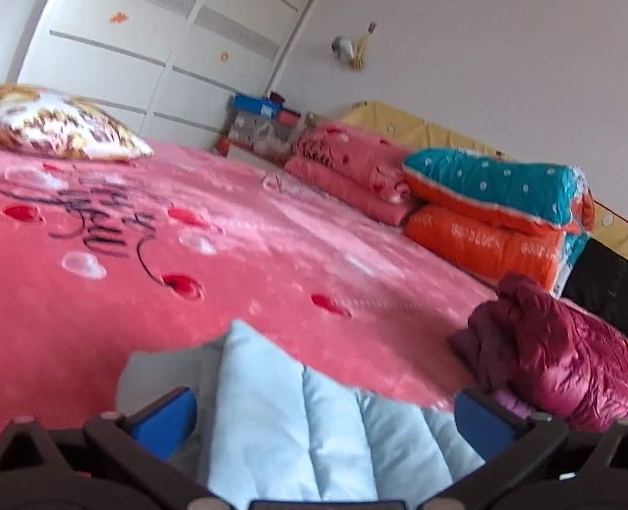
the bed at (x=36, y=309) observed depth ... 0.8 ft
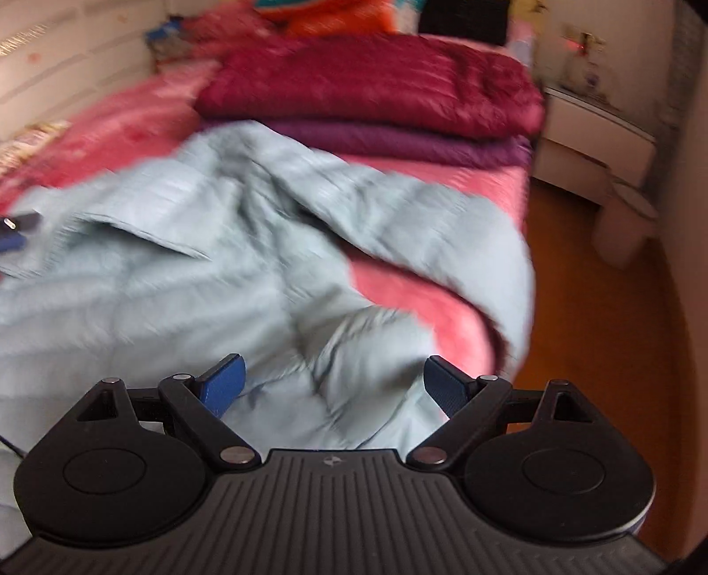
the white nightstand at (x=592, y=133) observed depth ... 2.9 ft
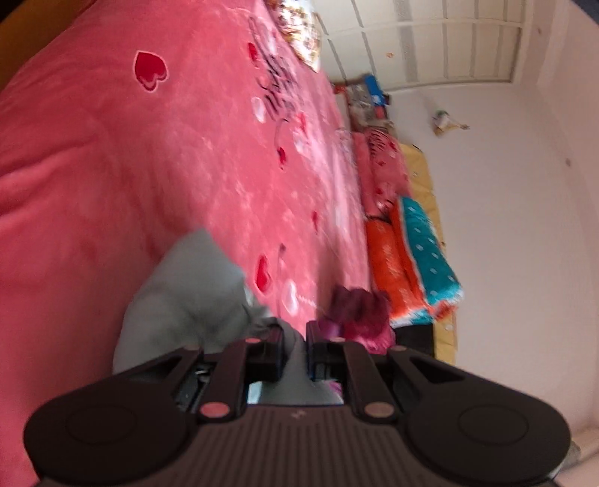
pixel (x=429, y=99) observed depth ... 6.9 ft
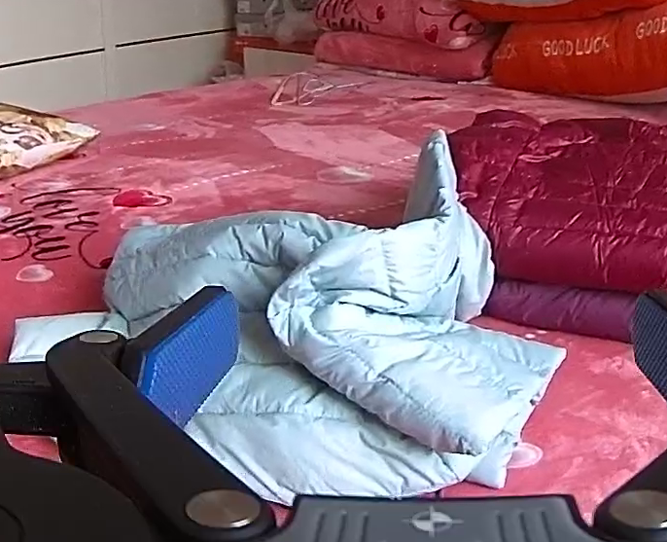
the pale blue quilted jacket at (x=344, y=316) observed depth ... 1.6 ft
